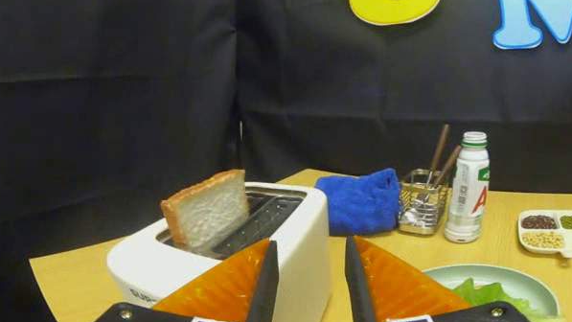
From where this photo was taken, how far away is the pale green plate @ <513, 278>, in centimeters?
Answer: Depth: 27.7 centimeters.
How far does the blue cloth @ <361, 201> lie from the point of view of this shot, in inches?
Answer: It's 19.9 inches away.
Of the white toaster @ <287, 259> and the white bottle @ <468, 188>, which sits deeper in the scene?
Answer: It would be the white bottle.
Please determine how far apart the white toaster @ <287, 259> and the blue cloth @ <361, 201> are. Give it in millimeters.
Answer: Straight line: 328 millimeters.
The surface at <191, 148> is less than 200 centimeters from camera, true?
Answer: Yes.
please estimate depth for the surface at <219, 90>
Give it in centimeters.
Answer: The camera is 103.5 centimeters from the surface at <219, 90>.
